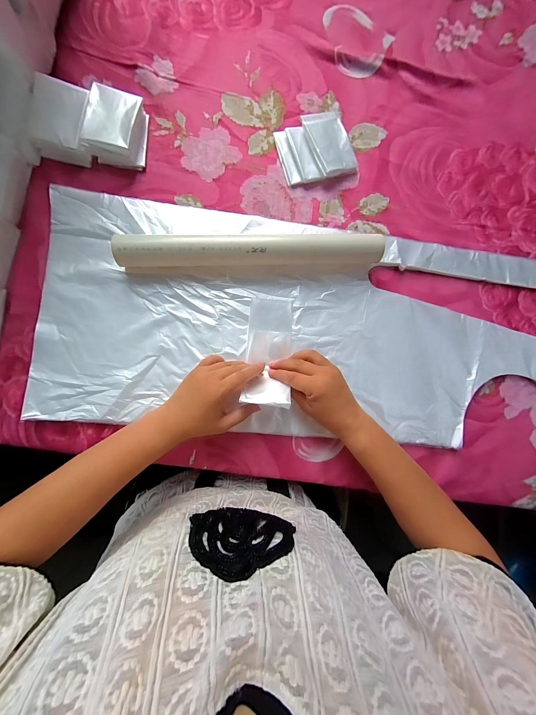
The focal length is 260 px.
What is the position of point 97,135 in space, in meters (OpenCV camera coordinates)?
(-0.227, -0.295, 0.342)

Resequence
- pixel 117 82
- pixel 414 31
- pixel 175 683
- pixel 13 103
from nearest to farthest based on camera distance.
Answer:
pixel 175 683
pixel 13 103
pixel 117 82
pixel 414 31

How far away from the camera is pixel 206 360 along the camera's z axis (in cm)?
33.9

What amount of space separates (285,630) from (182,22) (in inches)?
29.20

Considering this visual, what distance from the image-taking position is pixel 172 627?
17.7cm

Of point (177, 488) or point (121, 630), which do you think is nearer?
point (121, 630)

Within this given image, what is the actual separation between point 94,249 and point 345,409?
1.306 feet

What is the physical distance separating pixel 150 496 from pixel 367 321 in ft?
1.41

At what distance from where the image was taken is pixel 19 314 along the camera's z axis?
13.36 inches

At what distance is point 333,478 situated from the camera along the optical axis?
38.0cm

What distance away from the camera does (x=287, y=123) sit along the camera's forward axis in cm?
39.6

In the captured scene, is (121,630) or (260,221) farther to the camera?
(260,221)

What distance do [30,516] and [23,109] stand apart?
478 millimetres

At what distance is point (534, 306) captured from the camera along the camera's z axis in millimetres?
417

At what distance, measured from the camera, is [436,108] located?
0.42 metres

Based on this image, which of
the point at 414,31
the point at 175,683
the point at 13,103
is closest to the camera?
the point at 175,683

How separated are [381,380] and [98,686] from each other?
39.1 centimetres

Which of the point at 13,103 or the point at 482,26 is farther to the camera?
the point at 482,26

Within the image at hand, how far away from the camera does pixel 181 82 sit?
382 mm

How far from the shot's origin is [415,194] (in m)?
0.41

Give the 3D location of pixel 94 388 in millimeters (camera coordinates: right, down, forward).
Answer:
(-232, 41, 346)

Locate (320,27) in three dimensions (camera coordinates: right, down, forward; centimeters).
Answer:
(8.4, -52.7, 41.1)

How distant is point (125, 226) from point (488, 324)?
0.56 meters
